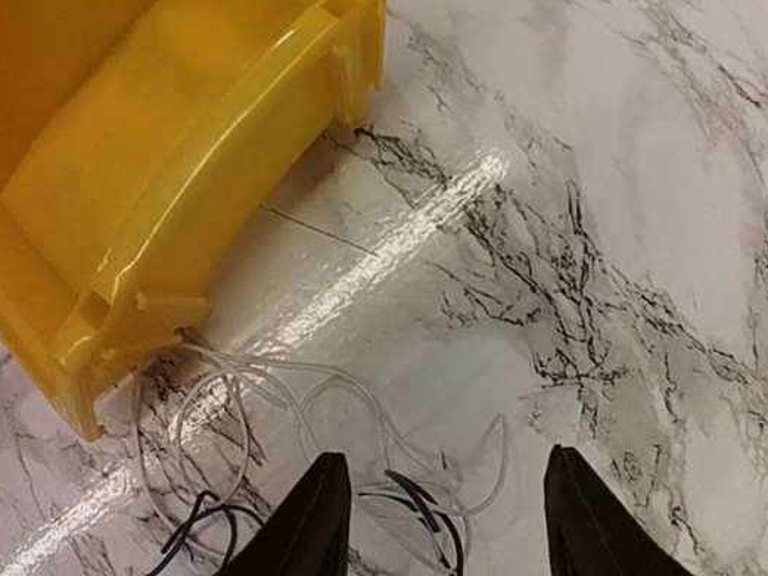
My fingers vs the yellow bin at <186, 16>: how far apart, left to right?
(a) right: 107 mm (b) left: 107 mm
b
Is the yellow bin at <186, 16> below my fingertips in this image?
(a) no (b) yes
a
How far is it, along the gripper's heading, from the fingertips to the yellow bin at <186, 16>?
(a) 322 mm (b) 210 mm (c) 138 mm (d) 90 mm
c
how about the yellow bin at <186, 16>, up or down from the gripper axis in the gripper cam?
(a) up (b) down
a
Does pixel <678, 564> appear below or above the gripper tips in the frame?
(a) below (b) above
a
